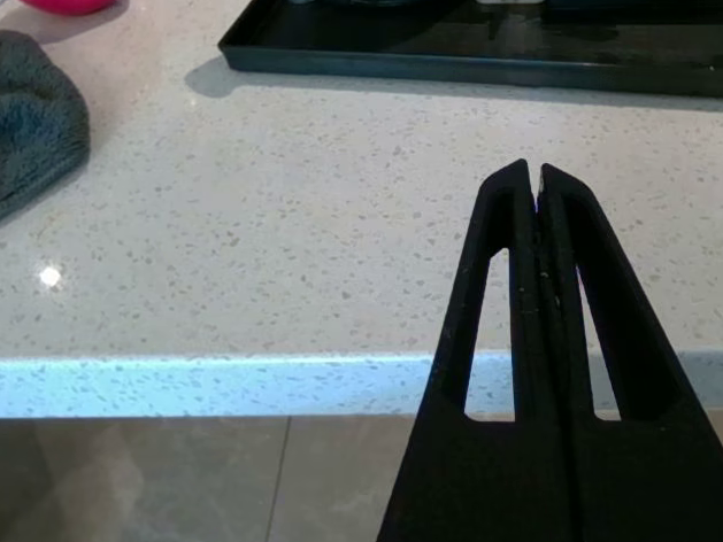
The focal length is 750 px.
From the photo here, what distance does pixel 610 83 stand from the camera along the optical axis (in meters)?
0.397

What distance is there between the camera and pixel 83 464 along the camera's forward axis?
4.371 ft

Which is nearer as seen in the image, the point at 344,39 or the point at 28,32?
the point at 344,39

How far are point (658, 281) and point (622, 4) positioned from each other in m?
0.234

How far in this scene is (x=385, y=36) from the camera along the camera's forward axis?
1.532 ft

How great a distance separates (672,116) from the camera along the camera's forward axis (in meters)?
0.380

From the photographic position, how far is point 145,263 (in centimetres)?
35.8

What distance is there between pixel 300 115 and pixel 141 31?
15.7cm

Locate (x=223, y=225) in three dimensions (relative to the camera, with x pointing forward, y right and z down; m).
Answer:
(0.368, -0.063, -0.022)

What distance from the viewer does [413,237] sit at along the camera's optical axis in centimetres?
34.5

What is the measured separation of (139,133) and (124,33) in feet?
0.392

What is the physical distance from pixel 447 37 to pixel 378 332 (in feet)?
0.760

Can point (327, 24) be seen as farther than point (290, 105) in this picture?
Yes

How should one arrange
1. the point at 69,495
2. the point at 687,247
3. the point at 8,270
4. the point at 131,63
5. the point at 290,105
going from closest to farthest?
the point at 687,247
the point at 8,270
the point at 290,105
the point at 131,63
the point at 69,495

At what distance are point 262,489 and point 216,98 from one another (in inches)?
36.24

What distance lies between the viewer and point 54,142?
0.401 m

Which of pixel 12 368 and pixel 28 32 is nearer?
pixel 12 368

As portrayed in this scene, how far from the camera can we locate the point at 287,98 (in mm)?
436

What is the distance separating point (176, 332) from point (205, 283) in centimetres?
2.8

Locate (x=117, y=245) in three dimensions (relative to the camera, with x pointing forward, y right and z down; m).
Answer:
(0.369, -0.111, -0.013)

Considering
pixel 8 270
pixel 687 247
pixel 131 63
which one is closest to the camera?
pixel 687 247

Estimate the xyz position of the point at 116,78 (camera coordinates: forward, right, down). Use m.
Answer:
(0.472, -0.145, -0.117)

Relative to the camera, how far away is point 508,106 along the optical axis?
0.405m
